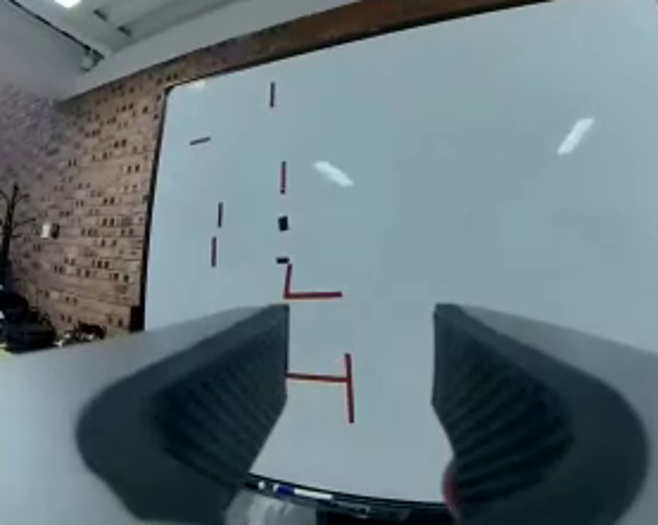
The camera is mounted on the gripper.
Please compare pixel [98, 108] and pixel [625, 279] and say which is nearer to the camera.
Pixel [625, 279].
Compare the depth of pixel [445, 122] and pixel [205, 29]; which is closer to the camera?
Pixel [445, 122].
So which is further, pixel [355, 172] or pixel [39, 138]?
Pixel [39, 138].
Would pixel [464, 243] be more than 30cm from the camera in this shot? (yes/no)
Yes.
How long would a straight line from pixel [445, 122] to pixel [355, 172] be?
About 18.8cm.
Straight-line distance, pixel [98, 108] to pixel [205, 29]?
About 101.2cm.
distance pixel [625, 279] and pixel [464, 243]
About 26.0cm.
